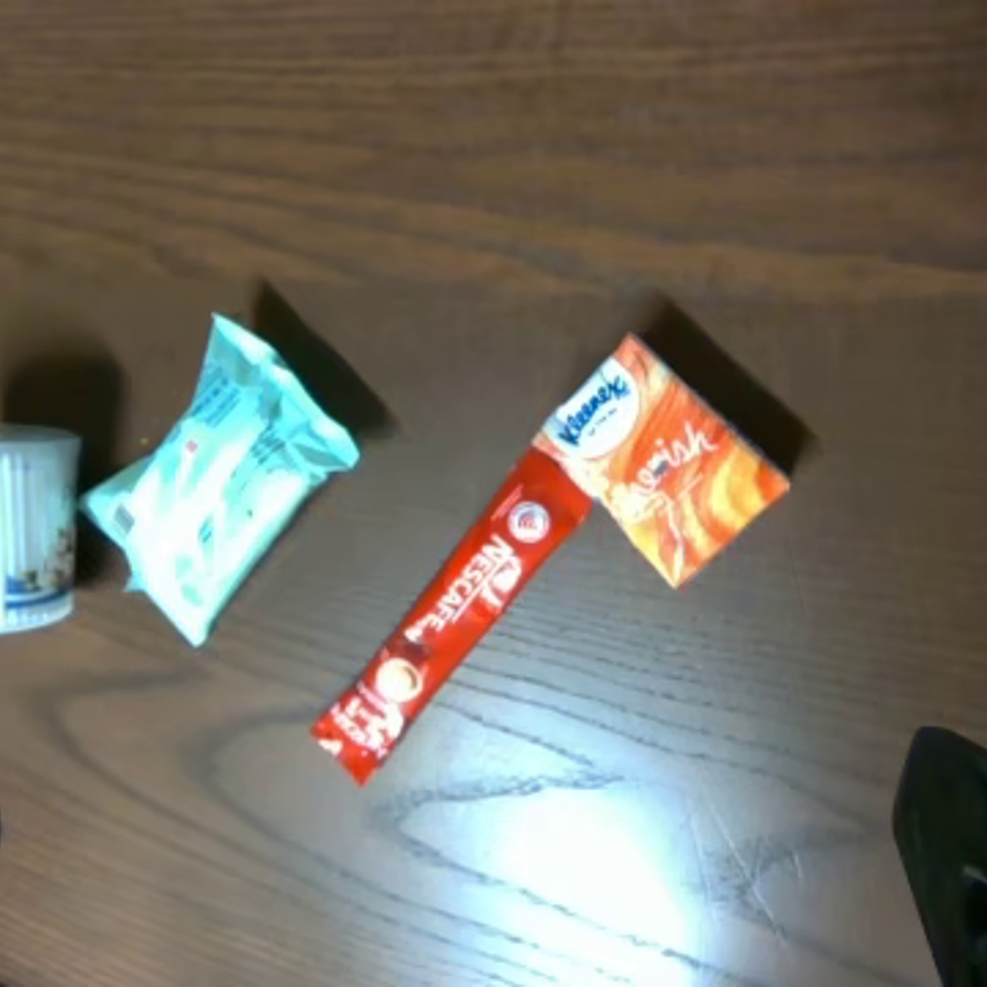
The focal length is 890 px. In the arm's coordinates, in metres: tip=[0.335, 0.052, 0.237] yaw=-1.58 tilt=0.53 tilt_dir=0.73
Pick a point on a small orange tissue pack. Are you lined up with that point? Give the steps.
Small orange tissue pack: pixel (648, 451)
Going straight down, the gripper lands at: (672, 568)
Offset right in the picture ≈ -0.008 m
Offset up in the picture ≈ 0.040 m
Picture right, in the arm's axes = (cos(yaw), sin(yaw)) = (cos(-1.58), sin(-1.58)) = (-0.009, -1.000)
Picture up, in the arm's axes = (-sin(yaw), cos(yaw)) = (1.000, -0.009)
Move = offset right · picture right + offset up · picture up = -0.008 · (-0.009, -1.000) + 0.040 · (1.000, -0.009) = (0.040, 0.008) m
Goal = tip + move = (0.335, 0.052) + (0.040, 0.008) = (0.375, 0.060) m
Distance to move = √(0.040² + 0.008²) = 0.041 m
Lined up (within 0.02 m)? 0.041 ≥ 0.02, so no
